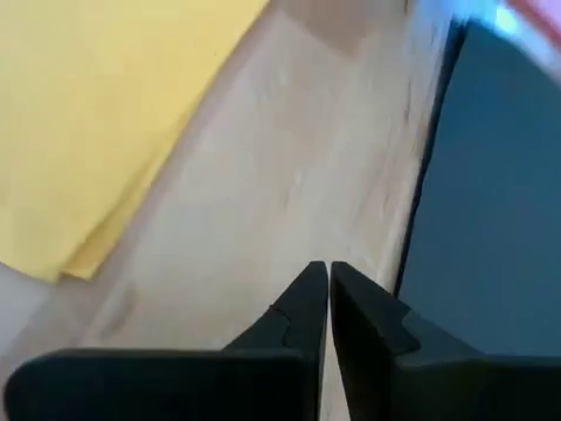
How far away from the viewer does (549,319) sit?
202 mm

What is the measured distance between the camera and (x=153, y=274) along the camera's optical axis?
0.134 metres

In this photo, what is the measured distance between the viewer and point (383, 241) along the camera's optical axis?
0.176 meters

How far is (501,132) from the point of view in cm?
23.6

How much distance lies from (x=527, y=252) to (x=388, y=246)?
0.324 ft

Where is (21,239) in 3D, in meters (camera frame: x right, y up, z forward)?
(-0.082, -0.009, 0.121)

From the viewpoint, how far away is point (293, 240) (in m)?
0.159

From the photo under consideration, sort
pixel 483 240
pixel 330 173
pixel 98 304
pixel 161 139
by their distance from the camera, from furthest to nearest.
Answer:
pixel 483 240 > pixel 330 173 > pixel 161 139 > pixel 98 304

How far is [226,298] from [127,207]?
1.90 inches

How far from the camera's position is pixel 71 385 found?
0.119 feet

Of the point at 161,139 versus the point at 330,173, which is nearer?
the point at 161,139

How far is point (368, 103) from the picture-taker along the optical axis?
0.201 metres

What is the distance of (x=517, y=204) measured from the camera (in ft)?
0.726

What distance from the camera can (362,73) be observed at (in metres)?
0.207

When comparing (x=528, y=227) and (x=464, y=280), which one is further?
(x=528, y=227)

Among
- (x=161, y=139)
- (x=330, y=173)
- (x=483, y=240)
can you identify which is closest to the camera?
(x=161, y=139)

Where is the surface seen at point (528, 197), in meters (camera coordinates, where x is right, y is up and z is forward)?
(0.154, 0.008, 0.228)

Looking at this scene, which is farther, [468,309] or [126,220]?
[468,309]

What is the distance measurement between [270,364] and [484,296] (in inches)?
7.46

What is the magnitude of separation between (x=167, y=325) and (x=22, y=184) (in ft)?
0.219

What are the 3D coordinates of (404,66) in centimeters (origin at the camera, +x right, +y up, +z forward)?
(7.4, 8.6, 22.2)

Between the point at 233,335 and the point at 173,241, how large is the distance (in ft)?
0.133

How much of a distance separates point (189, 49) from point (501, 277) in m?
0.194
